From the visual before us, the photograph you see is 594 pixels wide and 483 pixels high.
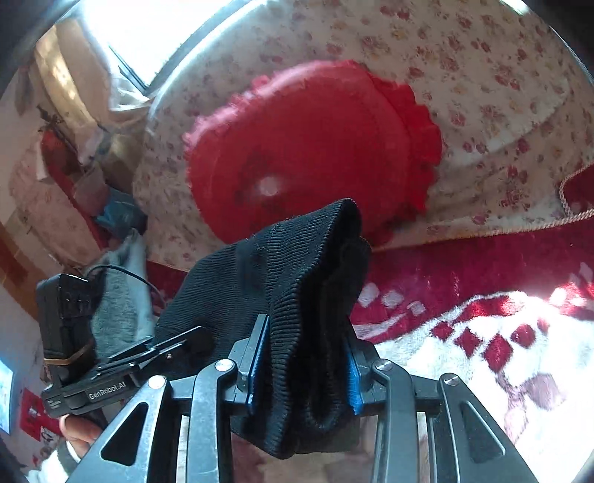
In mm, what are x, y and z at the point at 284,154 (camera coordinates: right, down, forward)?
(-19, -139, 269)

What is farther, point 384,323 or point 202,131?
point 202,131

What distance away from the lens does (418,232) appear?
315 millimetres

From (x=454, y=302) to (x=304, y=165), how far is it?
230 millimetres

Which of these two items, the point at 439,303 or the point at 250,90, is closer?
the point at 439,303

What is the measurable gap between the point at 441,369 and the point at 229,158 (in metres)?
0.36

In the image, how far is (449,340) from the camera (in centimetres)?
15.6

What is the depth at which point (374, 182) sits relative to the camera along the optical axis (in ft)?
0.86

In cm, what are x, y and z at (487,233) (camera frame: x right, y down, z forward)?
(22.7, -3.6, 20.4)

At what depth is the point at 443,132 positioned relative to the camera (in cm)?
24.6

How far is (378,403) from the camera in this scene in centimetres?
6.3

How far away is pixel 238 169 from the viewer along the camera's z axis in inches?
11.98

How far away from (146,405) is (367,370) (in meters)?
0.08

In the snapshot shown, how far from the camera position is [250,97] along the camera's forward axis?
10.34 inches

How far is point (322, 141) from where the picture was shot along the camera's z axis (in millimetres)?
246

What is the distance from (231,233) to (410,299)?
30.9cm

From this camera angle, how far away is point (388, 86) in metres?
0.21

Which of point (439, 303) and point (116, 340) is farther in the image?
point (116, 340)

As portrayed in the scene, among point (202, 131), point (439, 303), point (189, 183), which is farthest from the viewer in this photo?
point (189, 183)

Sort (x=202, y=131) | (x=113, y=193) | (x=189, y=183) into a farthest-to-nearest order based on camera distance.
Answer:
(x=113, y=193) → (x=189, y=183) → (x=202, y=131)

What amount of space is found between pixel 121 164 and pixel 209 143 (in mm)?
1107

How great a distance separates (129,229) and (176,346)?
1.04 meters

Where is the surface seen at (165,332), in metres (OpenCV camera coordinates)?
(-0.109, 0.056, 0.158)
